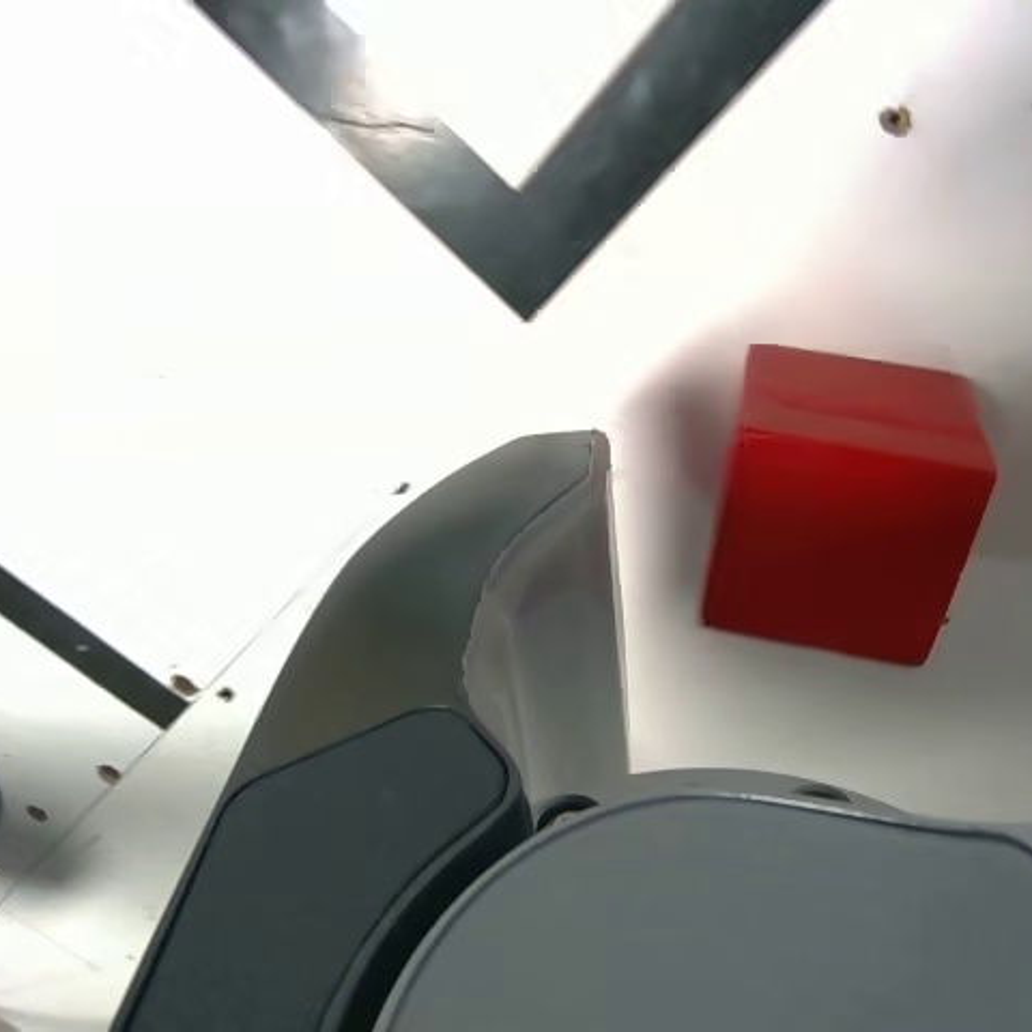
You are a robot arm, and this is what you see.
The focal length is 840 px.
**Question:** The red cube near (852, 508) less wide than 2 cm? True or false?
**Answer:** false

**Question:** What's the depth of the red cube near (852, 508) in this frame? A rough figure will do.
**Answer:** 5 in

